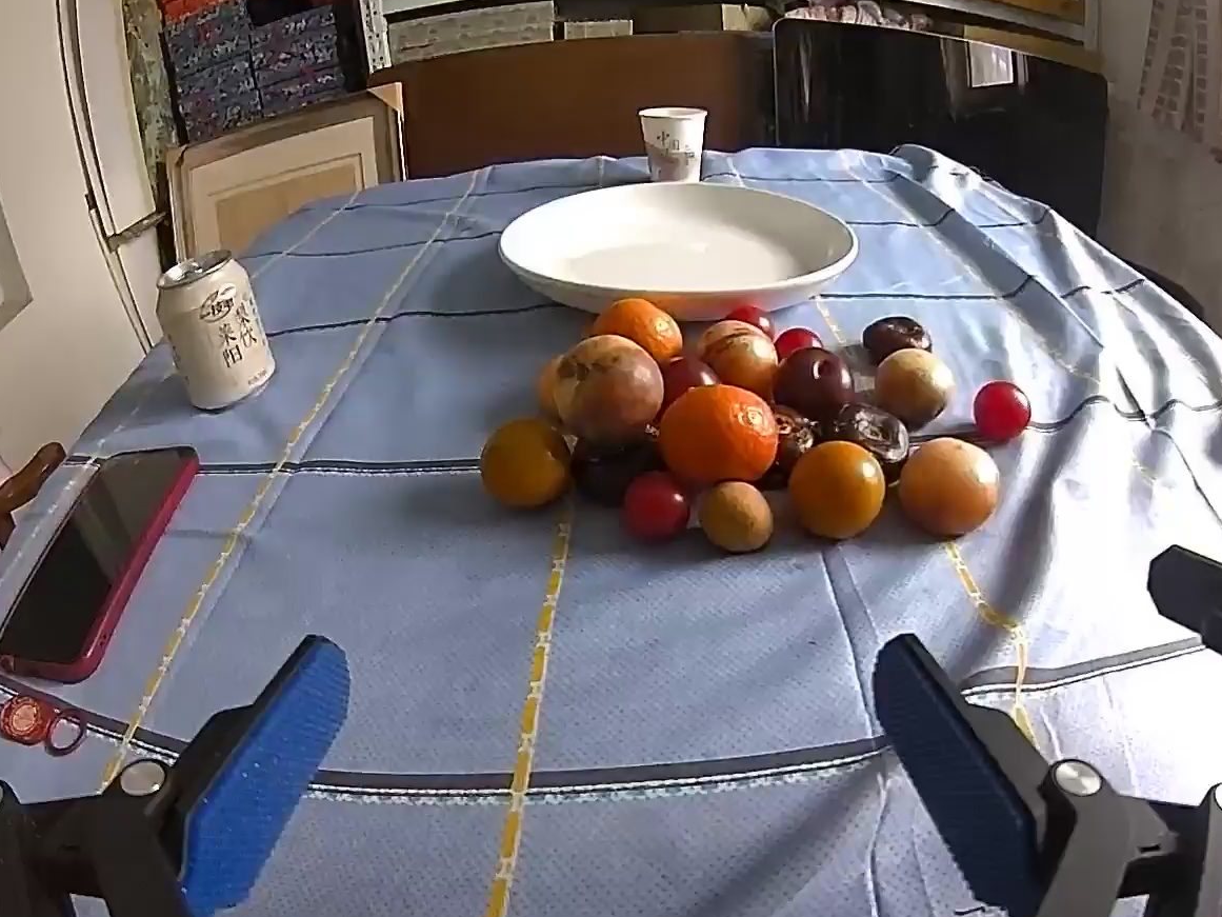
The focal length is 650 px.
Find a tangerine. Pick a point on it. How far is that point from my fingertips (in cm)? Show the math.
Where the fingertips would meet: pixel (608, 632), depth ≈ 13.1 cm
Tangerine: pixel (718, 435), depth ≈ 24.0 cm
Forward = object depth - fingertip depth = 24.0 - 13.1 = 10.9 cm
Right of the fingertips ≈ 4.1 cm
Down from the fingertips ≈ -4.5 cm
Distance = √(forward² + right² + down²) = √(10.9² + 4.1² + (-4.5)²) = 12.5 cm
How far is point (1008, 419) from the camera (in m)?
0.281
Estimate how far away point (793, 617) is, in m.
0.211
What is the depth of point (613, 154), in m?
1.385
